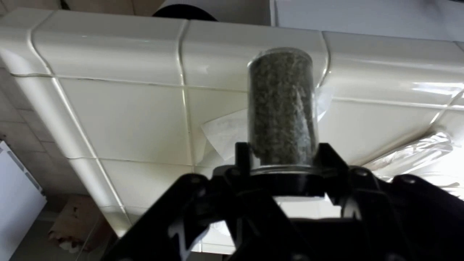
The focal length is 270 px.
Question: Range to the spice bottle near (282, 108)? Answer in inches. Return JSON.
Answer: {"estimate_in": 5.5}

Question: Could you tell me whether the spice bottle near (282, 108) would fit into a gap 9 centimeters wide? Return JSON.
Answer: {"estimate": true}

